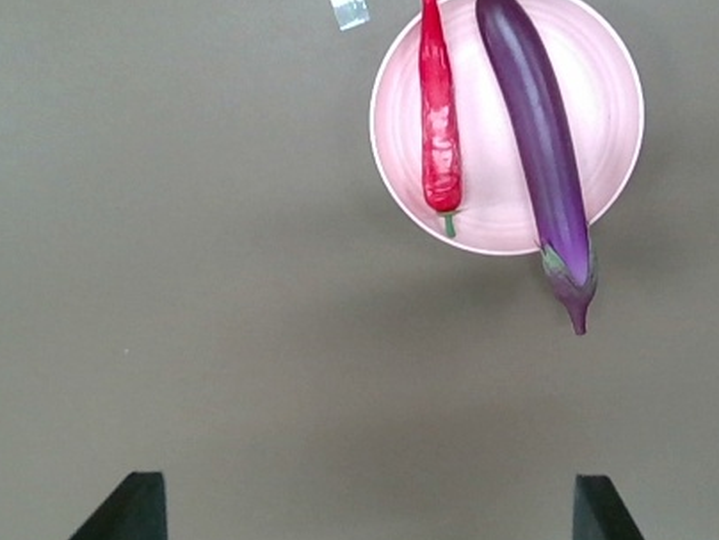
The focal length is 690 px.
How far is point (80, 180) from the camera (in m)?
0.563
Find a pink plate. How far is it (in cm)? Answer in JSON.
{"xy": [591, 59], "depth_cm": 49.9}
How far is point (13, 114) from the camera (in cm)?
55.3
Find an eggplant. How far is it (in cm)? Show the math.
Position in the image: (520, 59)
Edges: (523, 164), (574, 150)
Size in pixels = sqrt((574 - 523)^2 + (164 - 150)^2) = 53 px
Physical size: about 3.6 cm
Depth = focal length * physical size / size in pixels = 690 * 3.6 / 53 = 46.9 cm
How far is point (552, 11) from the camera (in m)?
0.490
